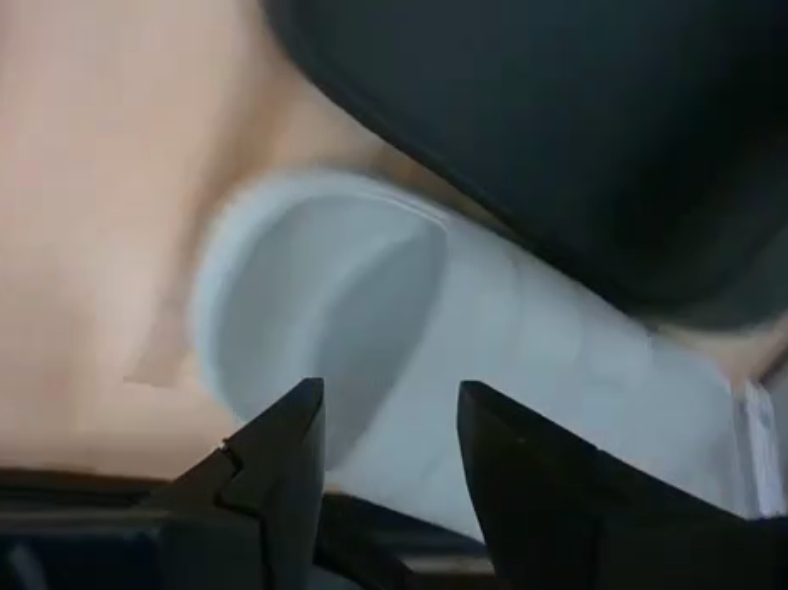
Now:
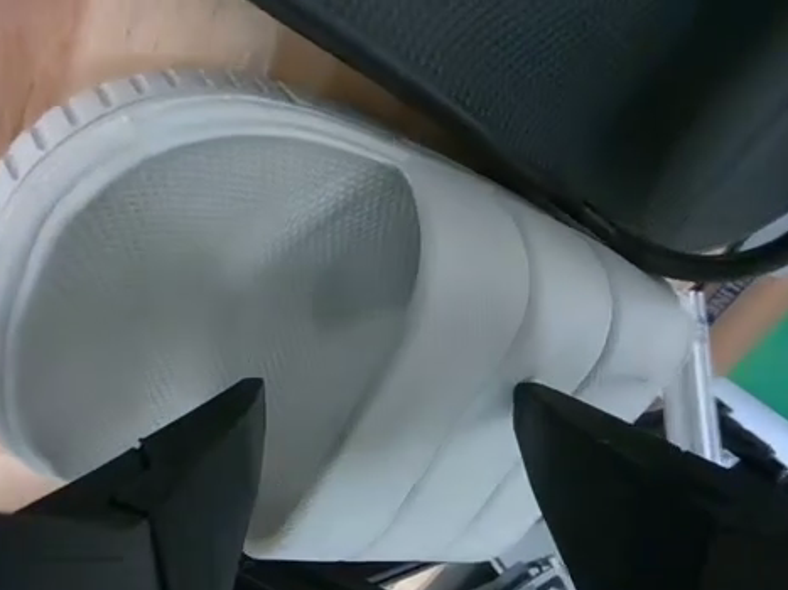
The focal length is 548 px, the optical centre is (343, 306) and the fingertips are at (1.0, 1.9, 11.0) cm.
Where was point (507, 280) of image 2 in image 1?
[497, 302]
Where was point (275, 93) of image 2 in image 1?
[372, 176]
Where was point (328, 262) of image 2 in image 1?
[394, 278]
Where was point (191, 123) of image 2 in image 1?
[320, 188]
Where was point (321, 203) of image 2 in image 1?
[389, 242]
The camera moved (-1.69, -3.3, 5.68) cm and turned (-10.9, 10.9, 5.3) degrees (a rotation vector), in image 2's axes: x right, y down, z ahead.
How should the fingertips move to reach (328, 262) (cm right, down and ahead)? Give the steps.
Match in image 1: (394, 278)
Lens distortion: small
Corrected for the turn = (394, 278) rotated by (10.9, -10.9, -5.3) degrees = (281, 171)
Shift in y = 171 - 262 = -91 px
Pixels from centre = 171 - 306 = -135 px
Depth = (focal length * move down - pixels from centre * move ahead) / shift = (548 * (-3.3) - (-135) * 5.68) / (-91) = (-1808.4 - (-766.8)) / (-91) = -1041.6 / (-91) = 11.4 cm
Right of the camera = (x - centre x) * depth / focal length = (328 - 343) * 11.4 / 548 = -0.3 cm
Down from the camera = (y - centre y) * depth / focal length = (262 - 306) * 11.4 / 548 = -0.9 cm
Offset = (right, down, depth) - fingertips = (-0.3, -0.9, 11.4) - (1.0, 1.9, 11.0) = (-1.3, -2.8, 0.4) cm
Would the fingertips close on that exact spot? no
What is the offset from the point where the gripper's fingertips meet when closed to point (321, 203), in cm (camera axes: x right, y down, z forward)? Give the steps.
Match in image 1: (389, 242)
Lens distortion: small
Corrected for the turn = (389, 242) rotated by (10.9, -10.9, -5.3) degrees = (273, 133)
Shift in y = 133 - 203 = -70 px
Pixels from centre = 133 - 306 = -173 px
Depth = (focal length * move down - pixels from centre * move ahead) / shift = (548 * (-3.3) - (-173) * 5.68) / (-70) = (-1808.4 - (-982.64)) / (-70) = -825.76 / (-70) = 11.8 cm
Right of the camera = (x - centre x) * depth / focal length = (321 - 343) * 11.8 / 548 = -0.5 cm
Down from the camera = (y - centre y) * depth / focal length = (203 - 306) * 11.8 / 548 = -2.2 cm
Offset = (right, down, depth) - fingertips = (-0.5, -2.2, 11.8) - (1.0, 1.9, 11.0) = (-1.5, -4.1, 0.8) cm
Would the fingertips close on that exact spot? no
